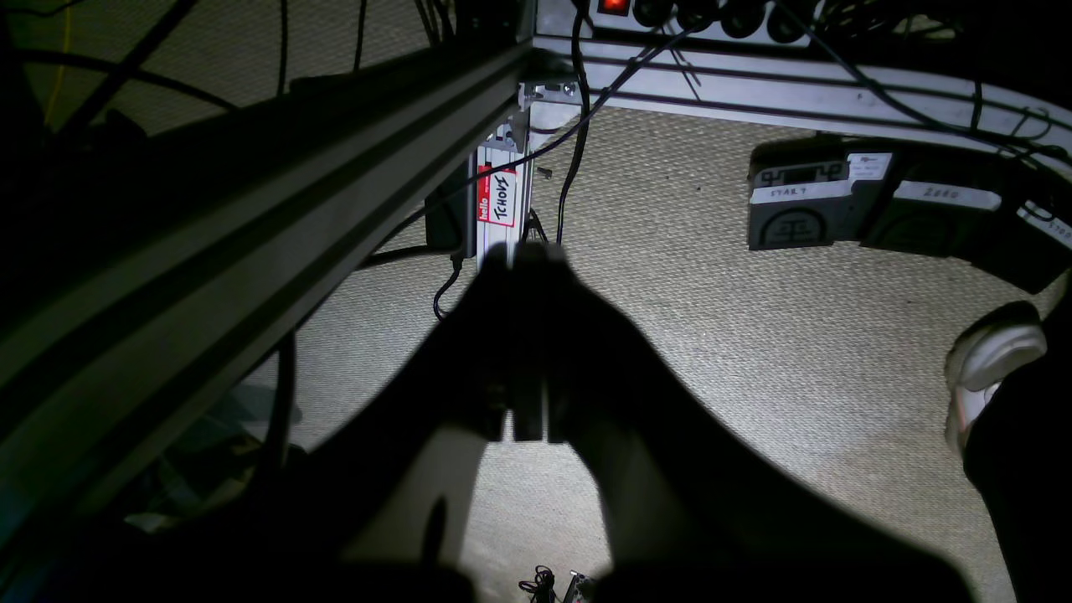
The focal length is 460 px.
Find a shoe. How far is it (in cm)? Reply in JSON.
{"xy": [992, 353], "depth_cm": 55.9}
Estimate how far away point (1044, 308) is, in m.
0.54
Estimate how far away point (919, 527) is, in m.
0.83
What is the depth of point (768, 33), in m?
0.42
